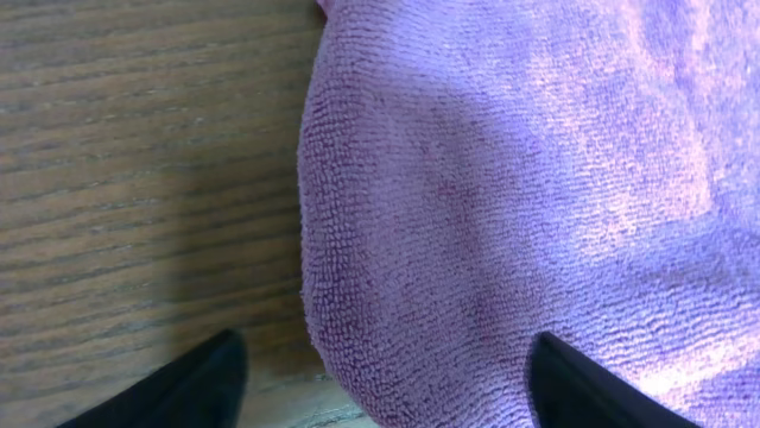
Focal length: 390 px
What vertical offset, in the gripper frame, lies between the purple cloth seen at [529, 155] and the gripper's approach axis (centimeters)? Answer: up by 3.6
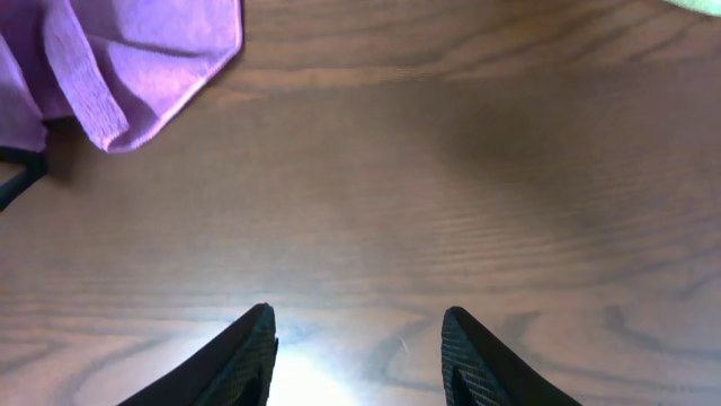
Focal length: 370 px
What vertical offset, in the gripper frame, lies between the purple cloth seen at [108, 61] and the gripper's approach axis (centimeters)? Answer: up by 5.3
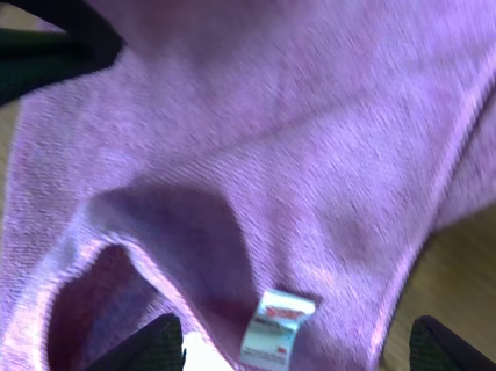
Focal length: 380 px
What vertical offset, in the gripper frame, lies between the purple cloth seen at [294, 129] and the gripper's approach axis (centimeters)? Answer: up by 3.5
